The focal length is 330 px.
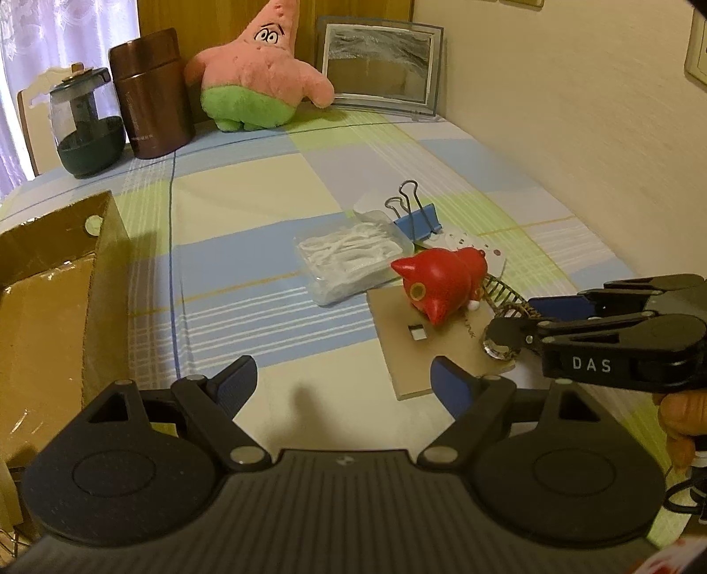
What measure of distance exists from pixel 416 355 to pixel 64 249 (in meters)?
0.347

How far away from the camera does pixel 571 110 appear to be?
0.990 ft

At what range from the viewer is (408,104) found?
19.89 inches

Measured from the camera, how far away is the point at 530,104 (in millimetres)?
358

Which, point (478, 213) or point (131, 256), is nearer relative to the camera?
point (131, 256)

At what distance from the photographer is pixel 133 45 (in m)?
0.295

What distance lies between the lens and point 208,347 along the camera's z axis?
8.44 inches

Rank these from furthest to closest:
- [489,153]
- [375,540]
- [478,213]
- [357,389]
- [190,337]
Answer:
[489,153] > [478,213] > [190,337] > [357,389] > [375,540]

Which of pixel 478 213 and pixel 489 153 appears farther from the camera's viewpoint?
pixel 489 153

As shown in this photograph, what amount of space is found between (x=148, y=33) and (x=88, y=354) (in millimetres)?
513

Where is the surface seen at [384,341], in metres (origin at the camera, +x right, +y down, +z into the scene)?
(0.027, 0.041, 0.217)

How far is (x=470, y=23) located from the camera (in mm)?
384

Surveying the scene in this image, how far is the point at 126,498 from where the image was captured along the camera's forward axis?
1.56 inches

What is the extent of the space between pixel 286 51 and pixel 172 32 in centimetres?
17.9

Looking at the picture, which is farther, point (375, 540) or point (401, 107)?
point (401, 107)

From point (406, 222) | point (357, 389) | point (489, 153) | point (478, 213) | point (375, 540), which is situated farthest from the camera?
point (489, 153)

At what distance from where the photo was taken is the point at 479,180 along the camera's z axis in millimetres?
383

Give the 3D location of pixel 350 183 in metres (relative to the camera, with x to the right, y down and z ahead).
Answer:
(0.007, -0.109, 0.360)

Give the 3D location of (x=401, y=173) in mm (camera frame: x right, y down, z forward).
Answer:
(69, -129, 380)

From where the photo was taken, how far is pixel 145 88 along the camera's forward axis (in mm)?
343

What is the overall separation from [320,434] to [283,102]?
0.433 m

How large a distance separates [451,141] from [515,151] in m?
0.101

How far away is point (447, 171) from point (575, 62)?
239 mm
